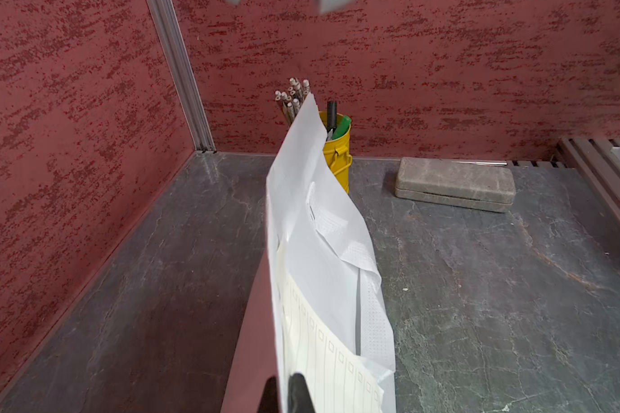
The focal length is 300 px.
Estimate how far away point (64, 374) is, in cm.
35.6
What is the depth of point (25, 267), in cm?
38.0
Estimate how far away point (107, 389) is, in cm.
33.8
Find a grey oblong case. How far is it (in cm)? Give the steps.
Pixel: (455, 185)
Edge pixels: (452, 205), (458, 161)
Span in the image = √((458 - 452)² + (205 - 161)²) = 44 px
Physical span ≈ 7.3 cm
Distance from the camera = focal length × physical span / span in the image = 300 × 7.3 / 44 = 49.8 cm
